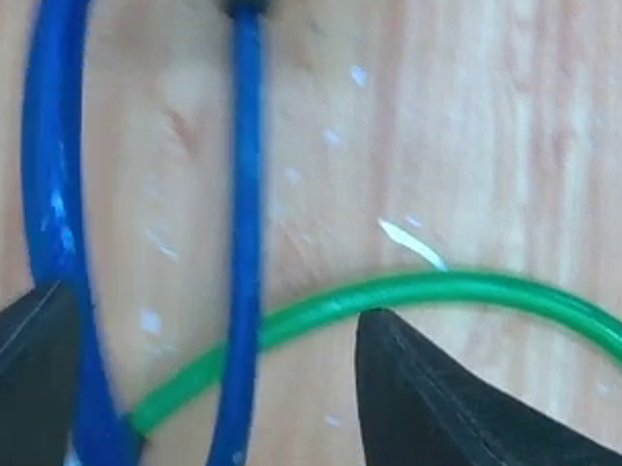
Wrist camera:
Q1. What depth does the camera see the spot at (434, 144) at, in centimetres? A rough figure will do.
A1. I'd estimate 35 centimetres.

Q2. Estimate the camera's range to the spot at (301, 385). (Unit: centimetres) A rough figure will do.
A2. Roughly 34 centimetres from the viewpoint.

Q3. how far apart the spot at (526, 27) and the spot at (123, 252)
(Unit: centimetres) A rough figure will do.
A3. My estimate is 18 centimetres.

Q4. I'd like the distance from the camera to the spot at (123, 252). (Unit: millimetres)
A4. Around 342 millimetres.

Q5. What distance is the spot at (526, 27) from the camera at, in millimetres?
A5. It's roughly 354 millimetres from the lens.

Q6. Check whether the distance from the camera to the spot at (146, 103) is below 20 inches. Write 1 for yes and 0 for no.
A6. 1

